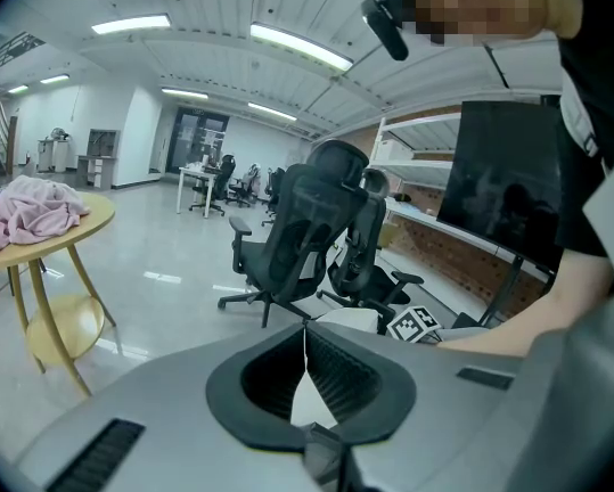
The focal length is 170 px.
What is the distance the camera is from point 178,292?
1.075m

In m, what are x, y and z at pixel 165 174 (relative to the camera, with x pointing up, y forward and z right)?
(2.197, 4.171, -4.367)

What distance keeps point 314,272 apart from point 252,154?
4675 millimetres

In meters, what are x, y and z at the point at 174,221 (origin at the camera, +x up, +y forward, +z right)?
(0.352, 2.129, -1.931)

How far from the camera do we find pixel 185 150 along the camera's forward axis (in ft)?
13.336

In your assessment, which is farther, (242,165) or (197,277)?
(242,165)

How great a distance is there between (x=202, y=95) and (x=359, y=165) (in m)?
4.495

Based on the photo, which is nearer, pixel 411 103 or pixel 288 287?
pixel 288 287

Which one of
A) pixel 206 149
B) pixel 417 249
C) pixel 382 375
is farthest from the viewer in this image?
pixel 206 149

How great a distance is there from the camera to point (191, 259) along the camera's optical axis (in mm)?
1508

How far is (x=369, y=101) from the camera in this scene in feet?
7.628

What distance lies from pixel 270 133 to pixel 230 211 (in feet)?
8.744

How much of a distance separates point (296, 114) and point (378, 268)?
4.298 meters

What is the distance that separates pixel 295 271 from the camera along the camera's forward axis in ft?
2.807

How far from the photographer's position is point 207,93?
9.851 feet

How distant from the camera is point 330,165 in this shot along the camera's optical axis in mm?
659

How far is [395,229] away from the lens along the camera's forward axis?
1544 mm

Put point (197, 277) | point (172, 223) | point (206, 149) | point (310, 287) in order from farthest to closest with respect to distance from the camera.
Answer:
point (206, 149) > point (172, 223) > point (197, 277) > point (310, 287)

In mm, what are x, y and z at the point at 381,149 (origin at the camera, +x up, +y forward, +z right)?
(1032, 1624, 801)

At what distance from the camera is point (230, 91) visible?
3065 millimetres

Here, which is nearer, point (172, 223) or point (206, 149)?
point (172, 223)

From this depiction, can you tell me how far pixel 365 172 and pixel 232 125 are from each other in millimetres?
4912

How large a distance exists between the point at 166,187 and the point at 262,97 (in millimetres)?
3565
